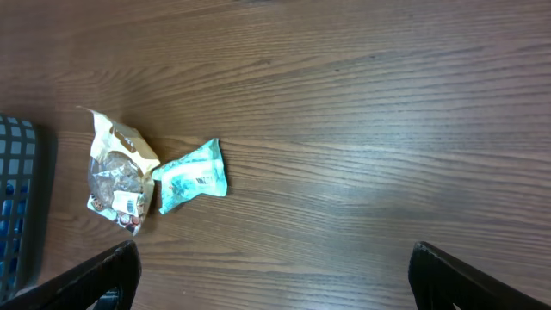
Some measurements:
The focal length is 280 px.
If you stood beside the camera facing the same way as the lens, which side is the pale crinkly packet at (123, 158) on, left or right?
left
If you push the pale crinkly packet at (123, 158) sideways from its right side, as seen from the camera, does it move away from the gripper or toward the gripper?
away from the gripper
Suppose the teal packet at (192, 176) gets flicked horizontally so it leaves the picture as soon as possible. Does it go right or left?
left
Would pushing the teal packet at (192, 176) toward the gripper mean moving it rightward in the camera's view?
yes
